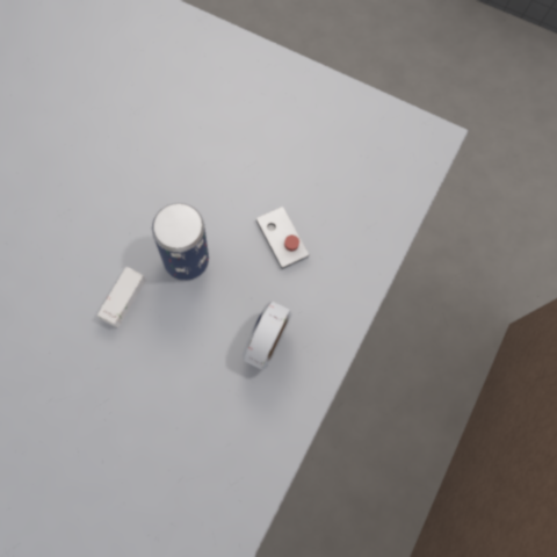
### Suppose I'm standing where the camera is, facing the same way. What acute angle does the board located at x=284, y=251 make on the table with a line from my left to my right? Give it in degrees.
63

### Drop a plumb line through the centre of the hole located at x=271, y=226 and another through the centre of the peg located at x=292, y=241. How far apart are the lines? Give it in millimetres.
39

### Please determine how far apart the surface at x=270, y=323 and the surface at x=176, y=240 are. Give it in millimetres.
154

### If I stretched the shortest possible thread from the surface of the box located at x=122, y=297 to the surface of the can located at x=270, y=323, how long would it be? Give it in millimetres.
173

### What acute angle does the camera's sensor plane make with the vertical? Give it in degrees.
71

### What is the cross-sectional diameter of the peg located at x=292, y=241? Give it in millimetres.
22

